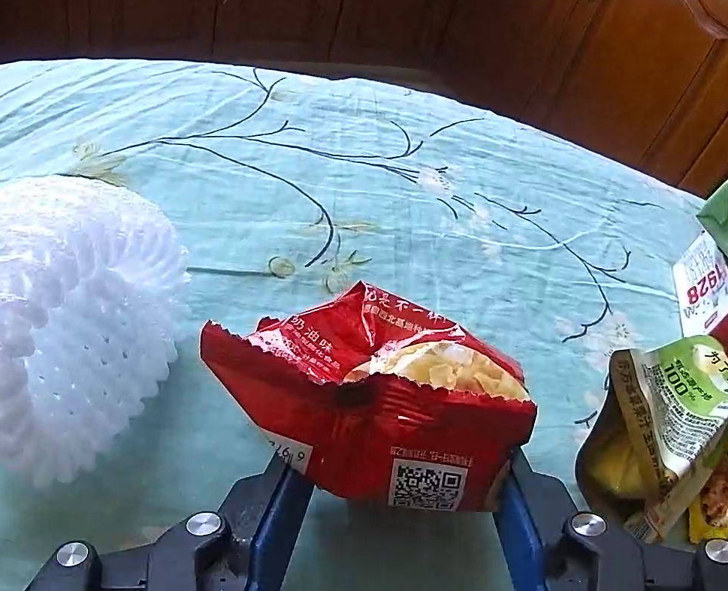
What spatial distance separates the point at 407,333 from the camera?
4.39 inches

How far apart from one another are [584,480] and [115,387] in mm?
152

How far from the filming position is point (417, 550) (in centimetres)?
12.1

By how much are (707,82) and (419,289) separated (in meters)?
0.81

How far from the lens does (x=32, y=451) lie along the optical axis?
0.08 m

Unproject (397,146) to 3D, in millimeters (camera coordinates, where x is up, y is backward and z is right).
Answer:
(84, -252, 18)

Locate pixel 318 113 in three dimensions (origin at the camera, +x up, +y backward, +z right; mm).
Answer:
(106, -256, -27)

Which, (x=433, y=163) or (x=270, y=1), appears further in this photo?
(x=270, y=1)

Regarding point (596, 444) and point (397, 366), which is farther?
point (596, 444)

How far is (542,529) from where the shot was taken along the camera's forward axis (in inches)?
2.94

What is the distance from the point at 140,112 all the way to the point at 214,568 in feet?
0.78

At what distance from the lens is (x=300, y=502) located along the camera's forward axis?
0.10m

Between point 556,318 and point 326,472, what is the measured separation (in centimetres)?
14.1

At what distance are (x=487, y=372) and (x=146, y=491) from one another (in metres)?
0.10

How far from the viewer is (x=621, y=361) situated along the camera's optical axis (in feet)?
0.45

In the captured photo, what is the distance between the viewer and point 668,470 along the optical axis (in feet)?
0.40

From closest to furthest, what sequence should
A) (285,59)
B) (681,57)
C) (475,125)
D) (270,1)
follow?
(475,125) → (681,57) → (270,1) → (285,59)

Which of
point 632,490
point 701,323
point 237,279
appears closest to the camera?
point 632,490

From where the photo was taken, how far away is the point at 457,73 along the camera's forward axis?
50.32 inches

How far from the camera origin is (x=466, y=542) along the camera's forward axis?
0.12m

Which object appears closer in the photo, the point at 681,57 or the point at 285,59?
the point at 681,57

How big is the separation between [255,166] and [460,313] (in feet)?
0.39

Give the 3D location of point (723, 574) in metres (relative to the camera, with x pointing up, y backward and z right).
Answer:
(-0.047, -0.050, 0.061)
